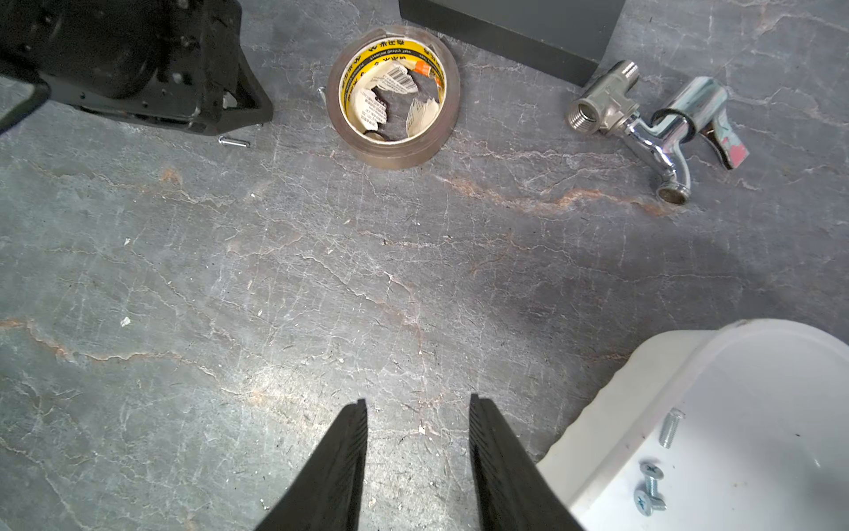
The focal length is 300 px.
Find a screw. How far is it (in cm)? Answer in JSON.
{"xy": [664, 443], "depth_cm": 19.0}
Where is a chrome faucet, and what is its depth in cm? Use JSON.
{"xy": [602, 111], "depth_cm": 20.3}
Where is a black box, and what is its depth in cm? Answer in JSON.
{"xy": [552, 36], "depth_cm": 21.4}
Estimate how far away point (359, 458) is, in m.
0.085
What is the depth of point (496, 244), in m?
0.219
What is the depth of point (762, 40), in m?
0.232
